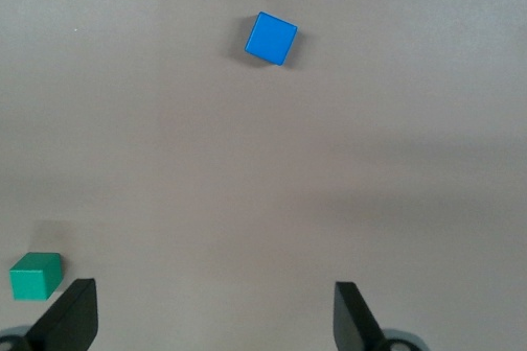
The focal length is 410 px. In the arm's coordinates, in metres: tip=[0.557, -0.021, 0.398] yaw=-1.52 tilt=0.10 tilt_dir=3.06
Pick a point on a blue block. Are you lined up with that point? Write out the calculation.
Blue block: at (272, 33)
Where the gripper would land: (239, 125)
Offset right in the image ≈ 0.042 m
Offset up in the image ≈ 0.119 m
Image right, in the arm's axes = (cos(yaw), sin(yaw)) = (cos(-1.52), sin(-1.52)) = (0.051, -0.999)
Image up, in the arm's axes = (-sin(yaw), cos(yaw)) = (0.999, 0.051)
Move = offset right × image right + offset up × image up = 0.042 × (0.051, -0.999) + 0.119 × (0.999, 0.051) = (0.121, -0.036) m
Goal = tip + move = (0.557, -0.021) + (0.121, -0.036) = (0.678, -0.057) m
Distance to move = √(0.121² + (-0.036)²) = 0.126 m
Lined up (within 0.02 m)? 0.126 ≥ 0.02, so no
